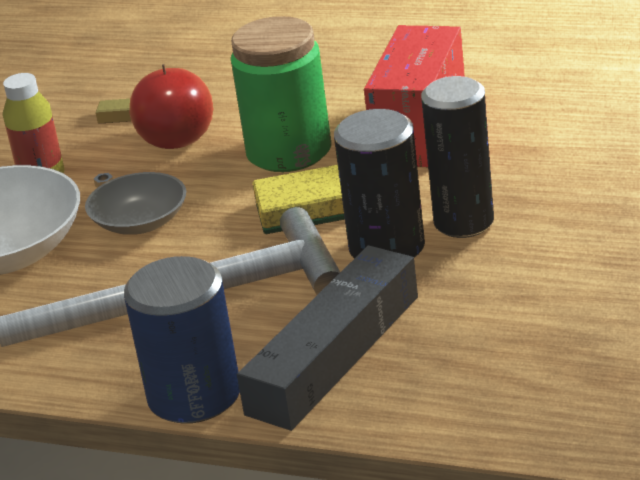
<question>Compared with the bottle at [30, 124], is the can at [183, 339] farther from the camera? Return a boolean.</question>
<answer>False</answer>
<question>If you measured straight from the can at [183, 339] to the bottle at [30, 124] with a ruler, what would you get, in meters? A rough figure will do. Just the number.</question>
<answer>0.4</answer>
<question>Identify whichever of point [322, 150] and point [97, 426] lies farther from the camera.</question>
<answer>point [322, 150]</answer>
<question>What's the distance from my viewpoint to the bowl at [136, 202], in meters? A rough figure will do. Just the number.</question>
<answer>1.6</answer>
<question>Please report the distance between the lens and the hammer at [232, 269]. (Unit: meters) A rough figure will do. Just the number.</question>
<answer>1.5</answer>
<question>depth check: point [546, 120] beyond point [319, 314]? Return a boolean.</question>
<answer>True</answer>
